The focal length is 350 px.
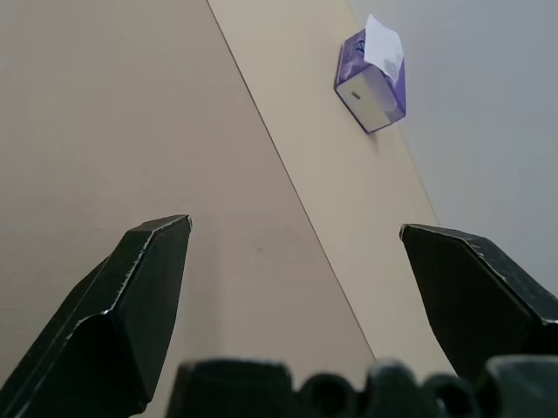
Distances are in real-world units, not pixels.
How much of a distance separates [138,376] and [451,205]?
0.648m

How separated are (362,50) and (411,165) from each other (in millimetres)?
265

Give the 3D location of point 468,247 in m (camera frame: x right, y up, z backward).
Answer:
(0.040, -0.008, -0.070)

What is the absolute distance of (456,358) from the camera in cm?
7.4

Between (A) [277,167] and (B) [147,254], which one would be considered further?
(A) [277,167]

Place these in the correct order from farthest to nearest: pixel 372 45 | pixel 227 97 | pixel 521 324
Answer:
pixel 372 45 → pixel 227 97 → pixel 521 324

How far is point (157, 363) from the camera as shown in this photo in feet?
0.237

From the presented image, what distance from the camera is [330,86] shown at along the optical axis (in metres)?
0.442

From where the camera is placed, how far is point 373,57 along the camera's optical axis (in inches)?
16.12

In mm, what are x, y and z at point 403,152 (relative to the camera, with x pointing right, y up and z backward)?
(232, 99, -618)

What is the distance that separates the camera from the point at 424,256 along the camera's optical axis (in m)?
0.089

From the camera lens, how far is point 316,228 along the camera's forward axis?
1.026ft

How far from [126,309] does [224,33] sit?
27.9 centimetres

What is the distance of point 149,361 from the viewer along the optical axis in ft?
0.222

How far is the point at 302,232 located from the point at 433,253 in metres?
0.212

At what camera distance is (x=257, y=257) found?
0.231 m

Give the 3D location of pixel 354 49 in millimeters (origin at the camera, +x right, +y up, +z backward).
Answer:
(105, 208, -448)

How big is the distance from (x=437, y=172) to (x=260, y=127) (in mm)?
436

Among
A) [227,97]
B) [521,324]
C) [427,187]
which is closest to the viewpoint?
[521,324]

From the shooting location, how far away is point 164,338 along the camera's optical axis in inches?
3.01

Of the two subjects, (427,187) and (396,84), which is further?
(427,187)

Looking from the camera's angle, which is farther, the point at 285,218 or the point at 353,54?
the point at 353,54

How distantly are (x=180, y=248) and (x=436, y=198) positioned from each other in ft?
2.017
